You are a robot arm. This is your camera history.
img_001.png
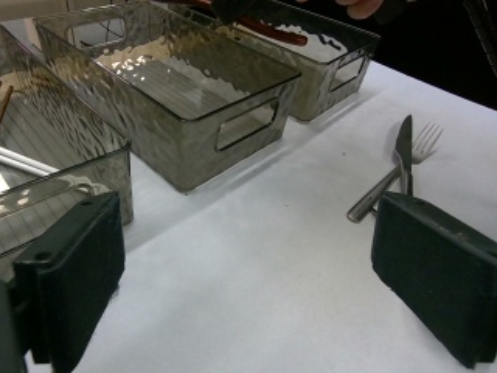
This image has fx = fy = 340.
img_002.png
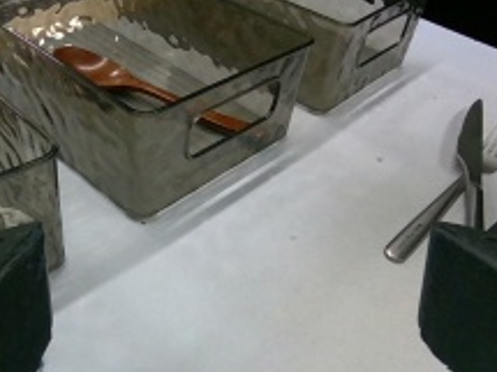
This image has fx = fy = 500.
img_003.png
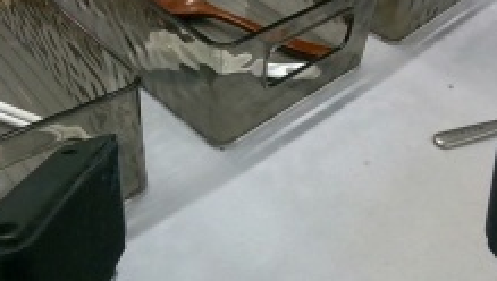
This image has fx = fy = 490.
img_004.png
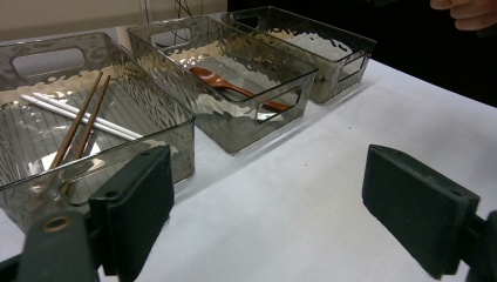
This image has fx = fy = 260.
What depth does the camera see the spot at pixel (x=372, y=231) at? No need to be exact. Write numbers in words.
ten inches
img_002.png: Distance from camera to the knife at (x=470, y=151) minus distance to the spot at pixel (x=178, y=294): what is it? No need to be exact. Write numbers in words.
five inches
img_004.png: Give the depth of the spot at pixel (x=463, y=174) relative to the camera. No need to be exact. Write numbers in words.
thirteen inches
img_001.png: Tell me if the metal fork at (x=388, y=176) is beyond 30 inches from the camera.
no
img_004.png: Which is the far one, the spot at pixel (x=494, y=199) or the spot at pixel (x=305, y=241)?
the spot at pixel (x=494, y=199)
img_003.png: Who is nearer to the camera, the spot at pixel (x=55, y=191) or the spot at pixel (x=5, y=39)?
the spot at pixel (x=55, y=191)
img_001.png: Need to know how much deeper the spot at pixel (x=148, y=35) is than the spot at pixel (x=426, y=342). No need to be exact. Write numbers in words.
nine inches
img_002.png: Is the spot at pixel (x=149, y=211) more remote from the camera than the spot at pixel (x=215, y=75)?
no
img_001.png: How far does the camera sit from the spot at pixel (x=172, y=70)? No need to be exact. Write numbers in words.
eighteen inches
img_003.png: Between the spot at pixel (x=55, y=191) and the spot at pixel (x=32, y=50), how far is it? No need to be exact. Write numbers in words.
twelve inches
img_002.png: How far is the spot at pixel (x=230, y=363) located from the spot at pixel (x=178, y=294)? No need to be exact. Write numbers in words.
two inches
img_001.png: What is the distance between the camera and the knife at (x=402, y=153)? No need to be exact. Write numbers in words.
fifteen inches
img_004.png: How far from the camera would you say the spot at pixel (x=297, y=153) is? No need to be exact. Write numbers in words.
thirteen inches
